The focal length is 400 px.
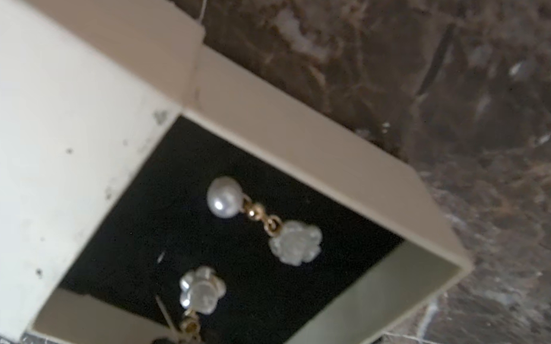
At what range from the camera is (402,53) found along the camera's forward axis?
10.0 cm

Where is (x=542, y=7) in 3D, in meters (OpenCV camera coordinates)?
(0.055, -0.034, 0.097)

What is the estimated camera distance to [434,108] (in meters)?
0.11

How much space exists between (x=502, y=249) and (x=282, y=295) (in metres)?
0.07

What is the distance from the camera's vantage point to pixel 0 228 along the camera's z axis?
72 mm

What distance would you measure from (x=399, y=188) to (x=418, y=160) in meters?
0.02

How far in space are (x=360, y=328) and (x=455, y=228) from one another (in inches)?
1.74

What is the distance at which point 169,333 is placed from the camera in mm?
121

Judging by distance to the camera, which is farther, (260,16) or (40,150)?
(260,16)

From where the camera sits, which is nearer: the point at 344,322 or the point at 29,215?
the point at 29,215

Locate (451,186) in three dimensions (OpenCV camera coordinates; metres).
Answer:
(0.046, 0.003, 0.124)

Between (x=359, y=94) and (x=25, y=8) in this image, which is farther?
(x=359, y=94)

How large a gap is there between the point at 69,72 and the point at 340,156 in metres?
0.06

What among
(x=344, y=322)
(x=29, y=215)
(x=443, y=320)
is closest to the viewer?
(x=29, y=215)

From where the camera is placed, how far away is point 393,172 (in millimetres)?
104

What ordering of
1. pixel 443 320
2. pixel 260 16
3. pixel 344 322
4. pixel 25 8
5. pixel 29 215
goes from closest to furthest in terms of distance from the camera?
pixel 25 8 → pixel 29 215 → pixel 260 16 → pixel 344 322 → pixel 443 320

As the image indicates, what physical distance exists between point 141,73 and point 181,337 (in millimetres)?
86

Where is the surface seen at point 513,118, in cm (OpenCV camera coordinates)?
(5.7, -1.3, 11.3)

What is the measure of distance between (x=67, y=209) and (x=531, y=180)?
0.12 metres

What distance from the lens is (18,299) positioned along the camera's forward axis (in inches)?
3.28

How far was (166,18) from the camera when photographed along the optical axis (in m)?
0.08

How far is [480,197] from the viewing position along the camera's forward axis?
0.418 feet

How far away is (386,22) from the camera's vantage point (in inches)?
3.73
